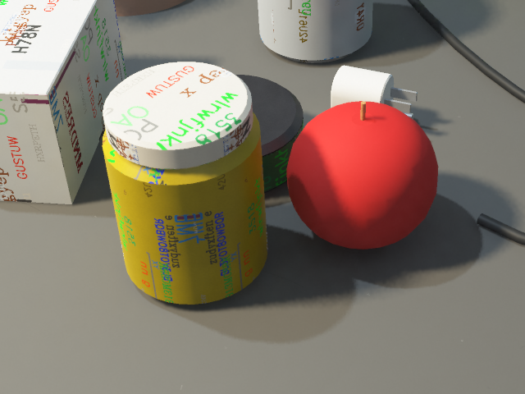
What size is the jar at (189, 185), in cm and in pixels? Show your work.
Real size ≈ 12.2 cm
Opposite edges: (167, 63), (211, 301)
Apparent size = √((211 − 167)² + (301 − 63)²) = 242 px
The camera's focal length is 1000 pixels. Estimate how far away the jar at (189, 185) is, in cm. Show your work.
Distance from the camera = focal length × real size / apparent size = 1000 × 12.2 / 242 = 50.4 cm
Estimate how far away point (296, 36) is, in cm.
66.6
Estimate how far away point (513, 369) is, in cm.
47.5
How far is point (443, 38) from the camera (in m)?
0.698
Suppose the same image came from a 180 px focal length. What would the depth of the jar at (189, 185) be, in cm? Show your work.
Distance from the camera = focal length × real size / apparent size = 180 × 12.2 / 242 = 9.1 cm
